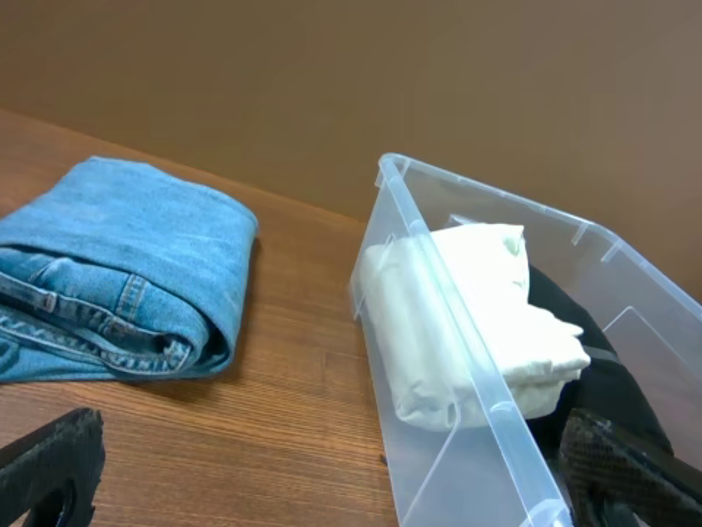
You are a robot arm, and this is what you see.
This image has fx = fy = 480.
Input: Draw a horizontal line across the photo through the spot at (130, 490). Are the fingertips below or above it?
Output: The fingertips appear above the spot at (130, 490) in the photo.
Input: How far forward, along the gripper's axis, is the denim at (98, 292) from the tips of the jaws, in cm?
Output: Something like 18 cm.
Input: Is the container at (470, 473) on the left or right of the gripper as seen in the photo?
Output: Right, I think.
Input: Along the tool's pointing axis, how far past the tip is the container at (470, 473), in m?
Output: 0.08 m from the fingertips.
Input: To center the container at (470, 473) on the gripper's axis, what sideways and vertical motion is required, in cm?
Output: It's 6 cm right and 11 cm down.
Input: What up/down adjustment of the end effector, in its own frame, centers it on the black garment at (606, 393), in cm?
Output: Move 15 cm down.
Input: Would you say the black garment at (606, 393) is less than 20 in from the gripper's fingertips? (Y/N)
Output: Y.
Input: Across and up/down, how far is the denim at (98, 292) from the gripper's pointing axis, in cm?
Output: The gripper should go 14 cm left and 7 cm down.
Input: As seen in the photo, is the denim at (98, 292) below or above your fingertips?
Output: In the photo, the denim at (98, 292) is above the fingertips.
